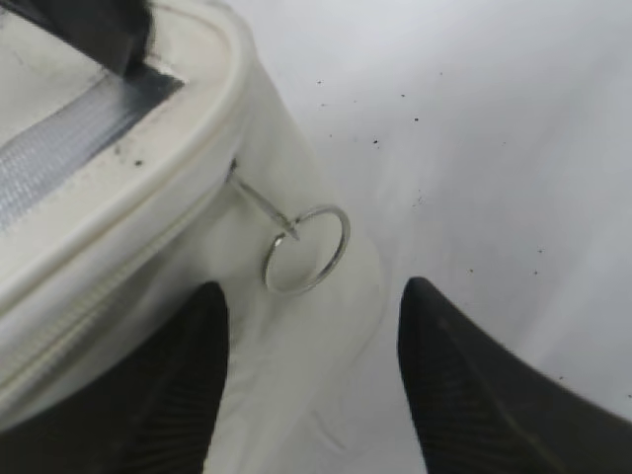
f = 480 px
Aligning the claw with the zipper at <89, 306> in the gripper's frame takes four centimetres to the left and two centimetres up.
